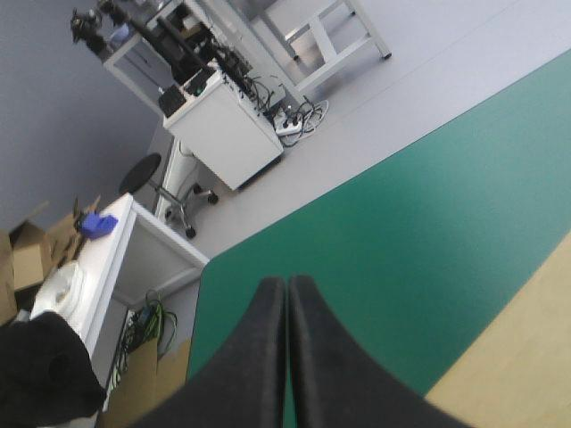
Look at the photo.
Which one is more in the foreground, the box at (517, 357) or the surface at (89, 20)?
The nearer one is the box at (517, 357).
Along the camera's optical axis, how much farther is the surface at (18, 205) than the surface at (434, 401)?
The gap is 2.33 metres.
Depth to the surface at (539, 232), please.
0.44 metres or so.
Estimate the real-world distance between the box at (517, 357) and the surface at (366, 122).
Straight line: 2.10 metres.
Say the depth of the surface at (55, 341).
The depth is 1.27 metres.
Compute the depth of the surface at (366, 122) in camera coordinates.
Roughly 2.39 metres from the viewpoint.
